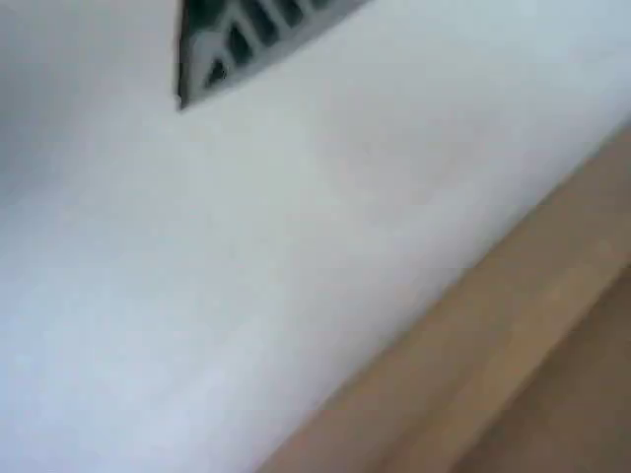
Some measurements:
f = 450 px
(1) Depth estimate for point (629, 124), please. (Unit: cm)
Solution: 12.4
